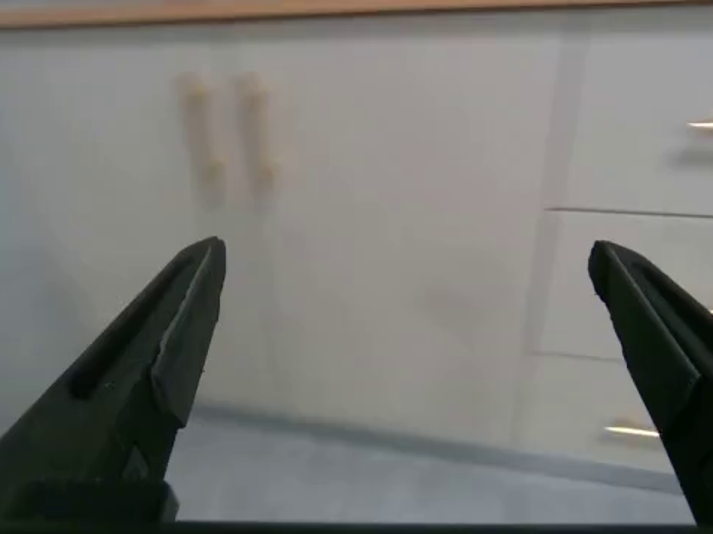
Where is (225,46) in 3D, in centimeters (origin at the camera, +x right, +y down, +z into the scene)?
(-15.4, -25.9, 57.8)

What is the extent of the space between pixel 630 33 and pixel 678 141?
0.14 metres

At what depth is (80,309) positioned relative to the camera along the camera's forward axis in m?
0.87

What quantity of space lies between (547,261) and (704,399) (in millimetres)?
611

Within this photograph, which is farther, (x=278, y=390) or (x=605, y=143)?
(x=278, y=390)

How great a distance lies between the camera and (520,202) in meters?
0.62

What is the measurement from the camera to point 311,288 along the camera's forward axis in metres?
0.75

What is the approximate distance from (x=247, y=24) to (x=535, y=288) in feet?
1.65

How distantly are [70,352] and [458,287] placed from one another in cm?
75.1

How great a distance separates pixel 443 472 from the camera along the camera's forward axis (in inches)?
34.91

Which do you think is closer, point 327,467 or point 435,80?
point 435,80

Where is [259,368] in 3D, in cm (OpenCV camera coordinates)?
(-17.2, 18.2, 87.7)

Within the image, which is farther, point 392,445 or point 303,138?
point 392,445

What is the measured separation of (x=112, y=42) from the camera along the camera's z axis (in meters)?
0.59

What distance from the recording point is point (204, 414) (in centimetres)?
101.4

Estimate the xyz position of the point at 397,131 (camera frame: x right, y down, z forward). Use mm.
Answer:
(51, -167, 600)

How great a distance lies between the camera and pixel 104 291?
836 millimetres

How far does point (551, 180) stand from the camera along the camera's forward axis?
594 mm

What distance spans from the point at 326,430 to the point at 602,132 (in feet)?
2.35

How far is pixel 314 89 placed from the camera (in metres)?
0.59

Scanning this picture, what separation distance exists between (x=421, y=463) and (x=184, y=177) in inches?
25.49
